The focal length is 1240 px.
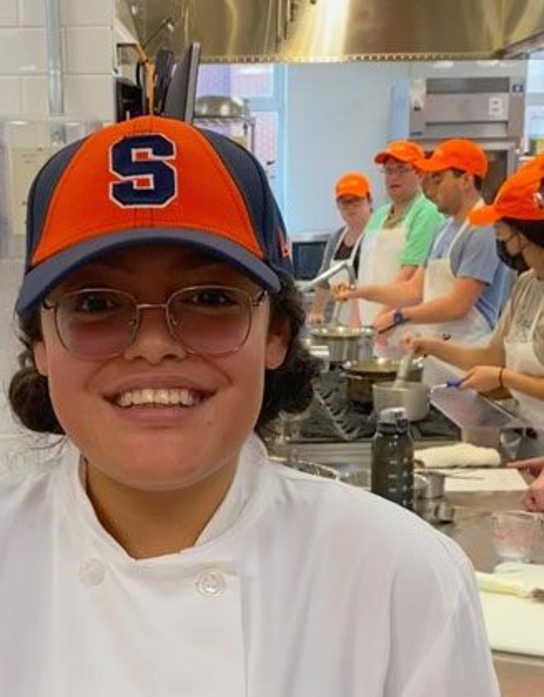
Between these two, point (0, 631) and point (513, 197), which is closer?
point (0, 631)

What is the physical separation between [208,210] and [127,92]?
1.65 meters

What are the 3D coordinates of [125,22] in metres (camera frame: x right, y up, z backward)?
(-0.32, 0.71, -2.78)

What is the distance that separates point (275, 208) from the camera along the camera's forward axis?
1000 mm

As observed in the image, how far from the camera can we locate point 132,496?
1.00m

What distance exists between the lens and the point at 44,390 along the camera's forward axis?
110 cm

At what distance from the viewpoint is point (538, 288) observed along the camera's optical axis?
3788 millimetres

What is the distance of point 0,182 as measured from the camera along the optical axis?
2.26 metres

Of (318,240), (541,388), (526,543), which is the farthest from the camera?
(318,240)

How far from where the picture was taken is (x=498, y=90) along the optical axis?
7.65 metres

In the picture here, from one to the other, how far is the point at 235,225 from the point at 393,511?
10.8 inches

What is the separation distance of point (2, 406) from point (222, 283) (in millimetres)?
1516

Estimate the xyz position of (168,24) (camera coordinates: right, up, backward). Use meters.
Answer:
(-0.37, 1.14, -4.45)

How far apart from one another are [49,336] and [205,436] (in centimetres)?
14

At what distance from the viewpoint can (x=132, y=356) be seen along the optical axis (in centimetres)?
91

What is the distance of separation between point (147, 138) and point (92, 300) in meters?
0.13

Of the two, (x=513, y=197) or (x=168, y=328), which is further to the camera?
(x=513, y=197)

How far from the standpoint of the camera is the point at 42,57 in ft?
7.51

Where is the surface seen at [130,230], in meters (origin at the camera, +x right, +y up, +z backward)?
(-0.10, 0.08, -0.89)

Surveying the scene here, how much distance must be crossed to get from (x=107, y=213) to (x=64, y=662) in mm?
348

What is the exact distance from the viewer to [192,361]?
0.92 metres

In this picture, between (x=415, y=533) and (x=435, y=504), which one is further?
(x=435, y=504)

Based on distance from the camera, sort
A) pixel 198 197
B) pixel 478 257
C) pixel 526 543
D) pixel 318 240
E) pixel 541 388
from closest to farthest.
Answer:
pixel 198 197, pixel 526 543, pixel 541 388, pixel 478 257, pixel 318 240
